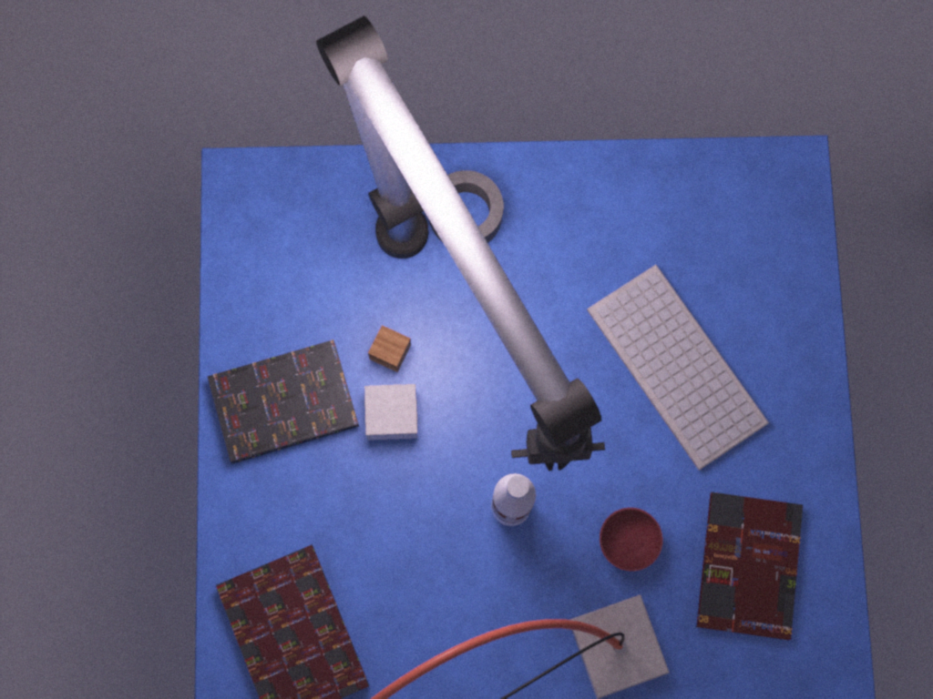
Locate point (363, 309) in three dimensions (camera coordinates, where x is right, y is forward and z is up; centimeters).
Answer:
(-15.9, 232.3, 6.2)

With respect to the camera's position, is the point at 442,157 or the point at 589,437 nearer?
the point at 589,437

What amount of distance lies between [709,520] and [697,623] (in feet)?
0.509

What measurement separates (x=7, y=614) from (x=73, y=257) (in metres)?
0.739

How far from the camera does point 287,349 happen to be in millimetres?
2308

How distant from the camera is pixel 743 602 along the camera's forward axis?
2.218 metres

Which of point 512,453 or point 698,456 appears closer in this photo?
point 512,453

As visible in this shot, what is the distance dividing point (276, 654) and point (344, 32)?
0.915 meters

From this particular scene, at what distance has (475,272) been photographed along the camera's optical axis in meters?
1.857

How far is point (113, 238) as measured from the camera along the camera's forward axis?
10.217 ft

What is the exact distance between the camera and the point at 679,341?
90.71 inches

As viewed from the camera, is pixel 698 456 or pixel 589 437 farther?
pixel 698 456

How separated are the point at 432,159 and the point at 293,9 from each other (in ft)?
4.914

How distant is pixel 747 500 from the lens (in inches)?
88.65

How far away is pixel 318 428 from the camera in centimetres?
225.6

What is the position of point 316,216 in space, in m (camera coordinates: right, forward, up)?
(-0.236, 2.356, 0.211)

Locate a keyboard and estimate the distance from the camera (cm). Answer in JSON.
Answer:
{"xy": [677, 367], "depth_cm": 229.2}

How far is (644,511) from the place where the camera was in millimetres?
2227
